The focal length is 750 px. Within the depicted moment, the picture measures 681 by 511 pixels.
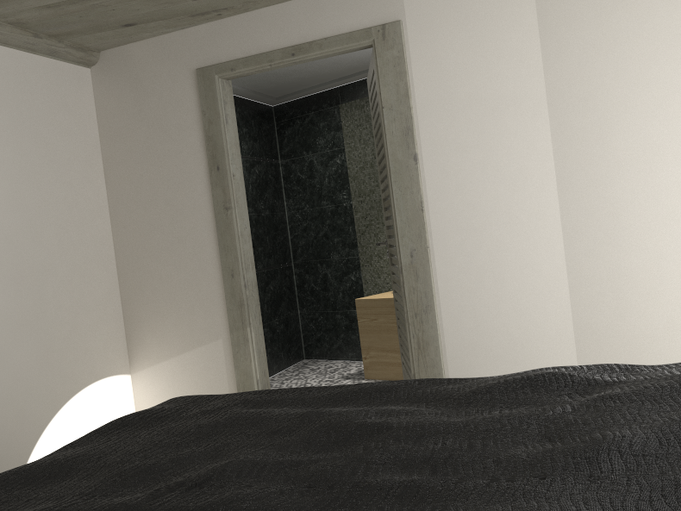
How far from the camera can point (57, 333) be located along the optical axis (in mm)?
4941

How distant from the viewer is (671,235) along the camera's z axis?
12.4ft

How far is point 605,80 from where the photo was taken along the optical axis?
3890 millimetres

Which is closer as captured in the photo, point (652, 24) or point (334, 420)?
point (334, 420)

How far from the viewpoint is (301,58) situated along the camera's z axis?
4652mm

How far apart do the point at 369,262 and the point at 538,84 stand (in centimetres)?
371

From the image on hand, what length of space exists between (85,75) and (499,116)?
2984 mm

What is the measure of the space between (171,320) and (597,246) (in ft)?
9.60

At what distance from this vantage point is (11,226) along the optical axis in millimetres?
4683

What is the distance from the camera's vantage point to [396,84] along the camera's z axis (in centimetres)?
434

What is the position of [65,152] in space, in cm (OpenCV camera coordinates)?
(-179, -68, 519)

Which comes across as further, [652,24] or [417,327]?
[417,327]

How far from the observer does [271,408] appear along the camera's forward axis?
2.59 meters

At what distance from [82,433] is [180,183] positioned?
173 cm

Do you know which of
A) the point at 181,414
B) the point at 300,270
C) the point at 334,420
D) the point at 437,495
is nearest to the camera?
the point at 437,495

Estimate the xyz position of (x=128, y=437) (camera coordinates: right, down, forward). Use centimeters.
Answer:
(-66, 57, 246)

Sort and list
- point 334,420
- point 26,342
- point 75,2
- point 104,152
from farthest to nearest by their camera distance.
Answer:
1. point 104,152
2. point 26,342
3. point 75,2
4. point 334,420

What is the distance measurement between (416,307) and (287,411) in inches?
79.8

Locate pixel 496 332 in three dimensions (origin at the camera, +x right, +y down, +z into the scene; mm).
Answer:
(893, 440, 4244)

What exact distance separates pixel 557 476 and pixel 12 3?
4.01m

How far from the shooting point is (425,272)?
4358 mm

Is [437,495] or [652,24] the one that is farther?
[652,24]

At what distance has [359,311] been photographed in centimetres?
681
